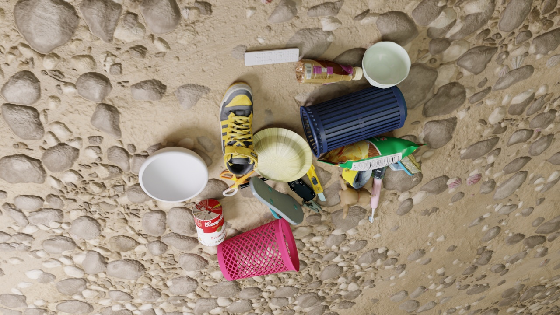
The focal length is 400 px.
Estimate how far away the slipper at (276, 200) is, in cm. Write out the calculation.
Edges: (250, 178), (303, 220)
Real size across the view ≈ 20.1 cm
Apparent size = √((303 − 250)² + (220 − 178)²) = 68 px
Depth = focal length × real size ÷ apparent size = 400 × 20.1 ÷ 68 = 118.2 cm
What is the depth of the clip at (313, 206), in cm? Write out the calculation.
Edges: (303, 200), (322, 210)
Real size across the view ≈ 6.9 cm
Apparent size = √((322 − 303)² + (210 − 200)²) = 21 px
Depth = focal length × real size ÷ apparent size = 400 × 6.9 ÷ 21 = 131.4 cm
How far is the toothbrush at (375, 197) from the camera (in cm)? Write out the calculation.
Edges: (378, 178), (370, 222)
Real size across the view ≈ 15.1 cm
Apparent size = √((378 − 370)² + (222 − 178)²) = 45 px
Depth = focal length × real size ÷ apparent size = 400 × 15.1 ÷ 45 = 134.2 cm
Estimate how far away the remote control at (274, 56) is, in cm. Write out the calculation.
Edges: (244, 59), (299, 54)
Real size across the view ≈ 13.1 cm
Apparent size = √((299 − 244)² + (59 − 54)²) = 55 px
Depth = focal length × real size ÷ apparent size = 400 × 13.1 ÷ 55 = 95.3 cm
